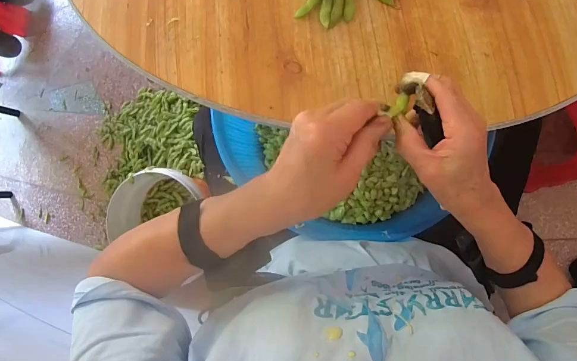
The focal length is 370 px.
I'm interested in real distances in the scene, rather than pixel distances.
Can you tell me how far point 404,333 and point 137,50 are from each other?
401 mm

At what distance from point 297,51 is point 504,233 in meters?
0.275

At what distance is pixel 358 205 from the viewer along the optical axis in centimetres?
52.9

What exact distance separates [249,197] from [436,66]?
23.5cm

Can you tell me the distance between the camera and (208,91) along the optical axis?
379 mm

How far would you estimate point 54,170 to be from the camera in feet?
4.080

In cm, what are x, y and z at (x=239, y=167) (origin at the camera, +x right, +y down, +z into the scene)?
(-6.8, -1.7, 50.3)

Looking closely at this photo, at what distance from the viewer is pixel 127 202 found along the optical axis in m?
0.874

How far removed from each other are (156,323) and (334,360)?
14.8cm

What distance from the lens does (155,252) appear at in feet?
1.006

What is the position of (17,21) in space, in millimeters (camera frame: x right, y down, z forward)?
(-1221, -641, 1169)

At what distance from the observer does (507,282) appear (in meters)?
0.316

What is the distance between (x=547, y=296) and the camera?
30.6cm

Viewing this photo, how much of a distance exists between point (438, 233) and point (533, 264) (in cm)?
18.5

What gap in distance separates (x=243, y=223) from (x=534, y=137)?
0.474 m

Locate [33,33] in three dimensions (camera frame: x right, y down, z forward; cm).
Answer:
(-115.2, -60.1, 123.5)

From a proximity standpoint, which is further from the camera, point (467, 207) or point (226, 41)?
point (226, 41)

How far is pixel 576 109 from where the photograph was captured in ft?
2.024

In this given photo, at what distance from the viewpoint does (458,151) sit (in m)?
0.264
